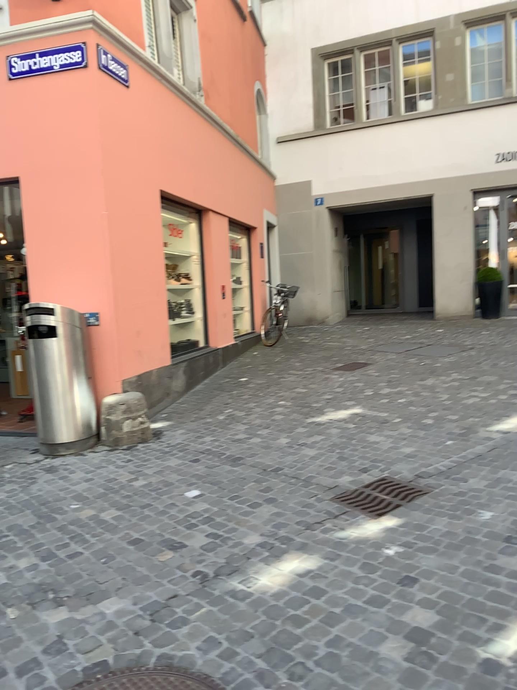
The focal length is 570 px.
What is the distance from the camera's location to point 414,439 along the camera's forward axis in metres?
4.40

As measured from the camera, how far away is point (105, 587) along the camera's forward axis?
8.55 feet

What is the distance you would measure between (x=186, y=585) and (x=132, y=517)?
92cm

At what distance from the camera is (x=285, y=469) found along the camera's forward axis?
404 centimetres

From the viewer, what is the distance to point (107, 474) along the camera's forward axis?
420 centimetres

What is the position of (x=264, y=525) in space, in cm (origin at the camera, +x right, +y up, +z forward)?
(2, -100, 314)

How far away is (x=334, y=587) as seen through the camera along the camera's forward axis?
2.45 metres

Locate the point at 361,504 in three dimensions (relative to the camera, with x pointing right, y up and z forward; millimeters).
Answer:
(589, -936, 3344)

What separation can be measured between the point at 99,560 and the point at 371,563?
1337mm

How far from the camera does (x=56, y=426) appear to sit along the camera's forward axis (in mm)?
4879

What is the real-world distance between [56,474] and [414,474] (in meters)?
2.59

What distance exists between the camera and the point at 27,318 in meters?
4.79

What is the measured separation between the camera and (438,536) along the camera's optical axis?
112 inches

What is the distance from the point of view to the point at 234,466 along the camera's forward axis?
13.7ft

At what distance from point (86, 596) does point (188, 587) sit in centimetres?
46

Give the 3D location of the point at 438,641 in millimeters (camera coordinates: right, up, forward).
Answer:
(637, -1059, 2041)
